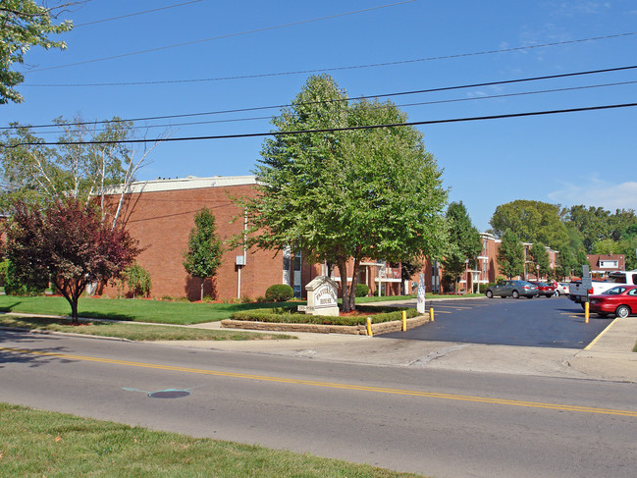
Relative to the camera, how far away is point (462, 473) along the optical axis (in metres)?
5.44

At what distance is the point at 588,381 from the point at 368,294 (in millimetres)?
32974

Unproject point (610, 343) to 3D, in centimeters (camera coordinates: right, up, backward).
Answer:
(913, -326, -1687)

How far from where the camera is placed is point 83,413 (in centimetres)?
759

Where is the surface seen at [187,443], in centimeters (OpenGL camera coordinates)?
(-146, -228, -602)

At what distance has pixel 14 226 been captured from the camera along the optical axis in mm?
20458

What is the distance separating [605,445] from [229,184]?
30.8 m

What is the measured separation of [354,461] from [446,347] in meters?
11.2

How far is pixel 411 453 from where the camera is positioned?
6032 millimetres

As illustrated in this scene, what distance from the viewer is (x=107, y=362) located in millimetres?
12465

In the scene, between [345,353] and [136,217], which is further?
[136,217]

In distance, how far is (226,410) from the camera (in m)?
7.94

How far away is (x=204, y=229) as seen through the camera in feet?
111

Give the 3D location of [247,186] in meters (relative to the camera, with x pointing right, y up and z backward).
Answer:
(-4.48, 3.30, -34.12)

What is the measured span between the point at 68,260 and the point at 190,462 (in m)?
16.4

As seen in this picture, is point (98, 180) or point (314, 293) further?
point (98, 180)

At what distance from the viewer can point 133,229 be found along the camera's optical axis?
39862mm

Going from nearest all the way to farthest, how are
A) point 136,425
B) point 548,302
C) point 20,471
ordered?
point 20,471, point 136,425, point 548,302

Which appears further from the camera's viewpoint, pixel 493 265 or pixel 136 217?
pixel 493 265

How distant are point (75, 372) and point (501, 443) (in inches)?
333

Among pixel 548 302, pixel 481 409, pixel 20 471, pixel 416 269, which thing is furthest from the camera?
pixel 416 269

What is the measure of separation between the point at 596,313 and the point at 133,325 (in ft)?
74.4

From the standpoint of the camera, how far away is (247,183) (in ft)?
112
